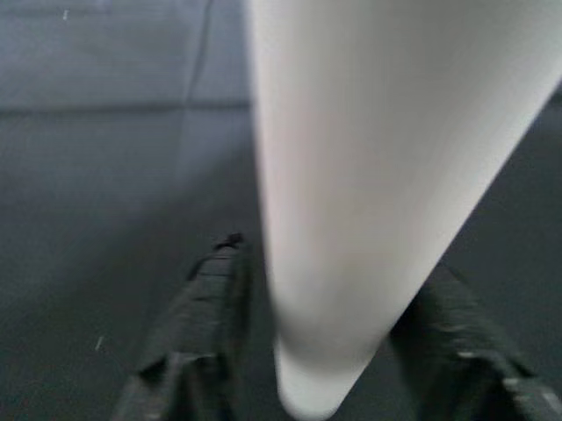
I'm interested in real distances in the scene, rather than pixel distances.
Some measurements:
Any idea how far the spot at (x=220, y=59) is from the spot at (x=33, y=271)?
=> Looks like 226 millimeters.
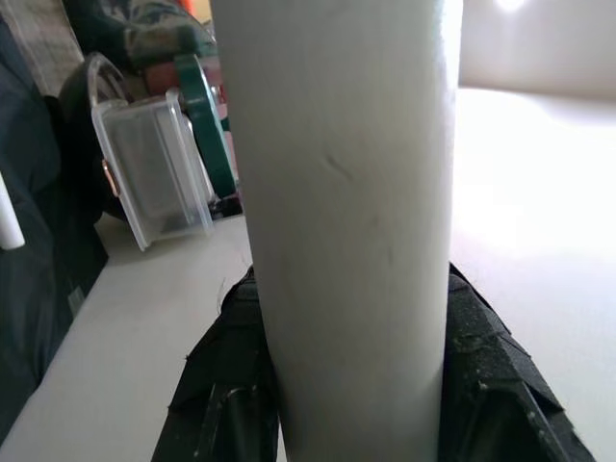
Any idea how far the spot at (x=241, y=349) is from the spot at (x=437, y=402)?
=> Looks like 33 millimeters.
